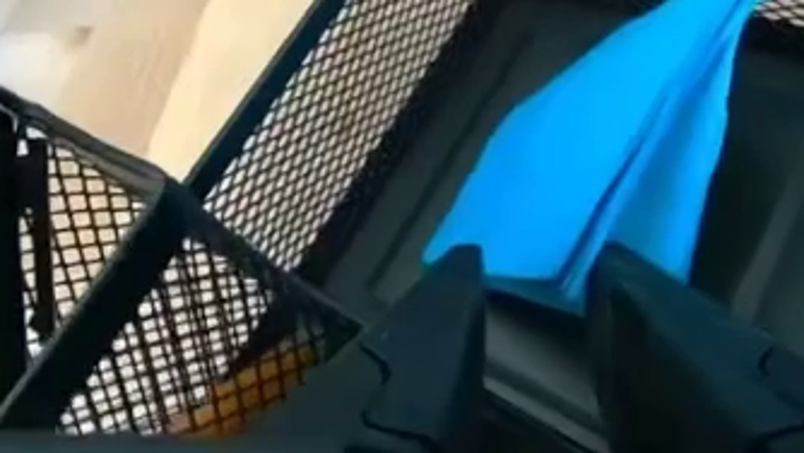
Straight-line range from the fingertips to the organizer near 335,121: 87 mm.
